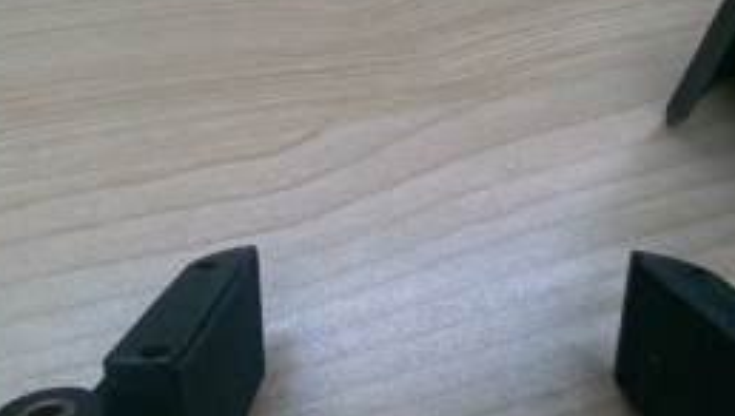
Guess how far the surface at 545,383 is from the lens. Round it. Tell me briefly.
The surface at 545,383 sits 4 in from the camera.
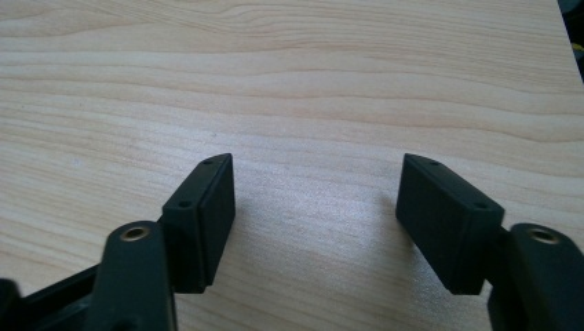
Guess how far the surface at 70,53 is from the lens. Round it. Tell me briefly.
The surface at 70,53 sits 6 in from the camera.
